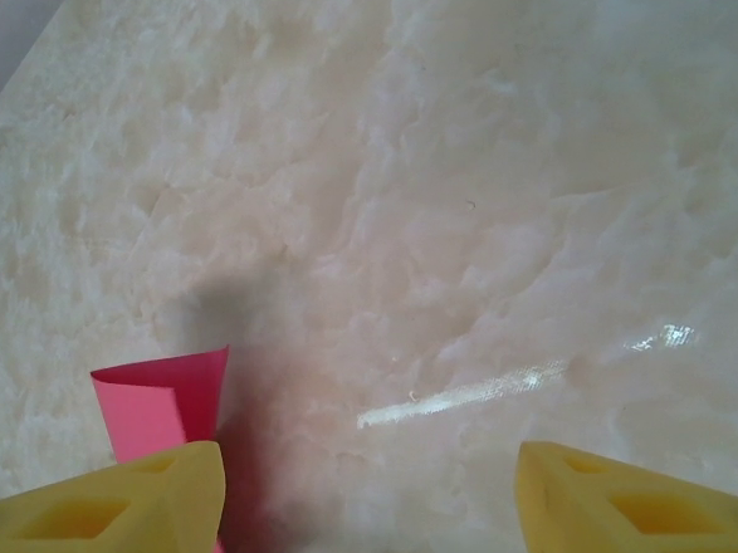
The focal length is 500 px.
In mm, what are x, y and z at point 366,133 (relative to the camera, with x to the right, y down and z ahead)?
(-1, -73, 254)

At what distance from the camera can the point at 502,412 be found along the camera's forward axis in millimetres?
207

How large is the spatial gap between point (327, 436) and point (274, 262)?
0.10 metres

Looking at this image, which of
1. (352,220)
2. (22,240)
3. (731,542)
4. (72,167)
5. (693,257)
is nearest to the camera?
(731,542)

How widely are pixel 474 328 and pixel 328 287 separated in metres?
0.08

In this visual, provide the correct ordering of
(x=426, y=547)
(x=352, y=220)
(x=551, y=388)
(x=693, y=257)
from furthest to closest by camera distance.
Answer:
1. (x=352, y=220)
2. (x=426, y=547)
3. (x=551, y=388)
4. (x=693, y=257)

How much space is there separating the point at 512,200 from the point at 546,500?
6.00 inches

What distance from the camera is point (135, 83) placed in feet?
1.25

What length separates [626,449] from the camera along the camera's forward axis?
0.592 feet

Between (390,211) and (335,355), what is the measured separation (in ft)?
0.26

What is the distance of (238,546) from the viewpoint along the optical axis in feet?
0.95

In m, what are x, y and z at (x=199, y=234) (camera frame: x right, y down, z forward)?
(-0.112, -0.028, 0.326)

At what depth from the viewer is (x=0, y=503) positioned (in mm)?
68

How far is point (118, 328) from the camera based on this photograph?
375mm

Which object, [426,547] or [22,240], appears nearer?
[426,547]

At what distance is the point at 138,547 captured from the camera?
0.06 m

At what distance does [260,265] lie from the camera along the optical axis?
29.2cm

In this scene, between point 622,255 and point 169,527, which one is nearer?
point 169,527

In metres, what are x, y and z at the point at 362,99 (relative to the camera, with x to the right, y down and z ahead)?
(-0.003, -0.092, 0.257)

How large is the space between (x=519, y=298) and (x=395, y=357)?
66 millimetres

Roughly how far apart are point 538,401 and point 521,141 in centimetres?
10.8

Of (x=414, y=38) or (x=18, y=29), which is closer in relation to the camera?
(x=414, y=38)

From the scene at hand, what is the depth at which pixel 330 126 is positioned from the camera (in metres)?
0.27
